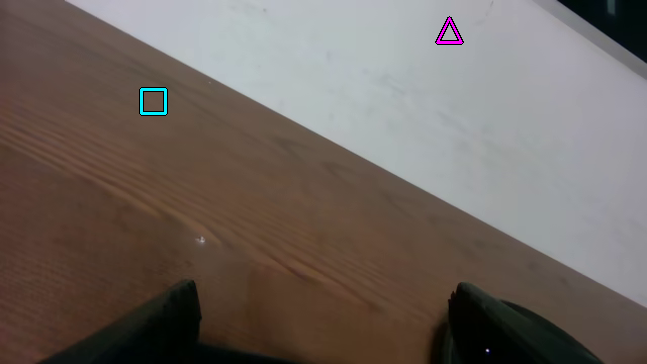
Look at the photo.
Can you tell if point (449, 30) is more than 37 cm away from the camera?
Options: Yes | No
Yes
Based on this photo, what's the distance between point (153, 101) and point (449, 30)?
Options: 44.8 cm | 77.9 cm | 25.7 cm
44.8 cm
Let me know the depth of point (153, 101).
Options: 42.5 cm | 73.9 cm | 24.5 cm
42.5 cm
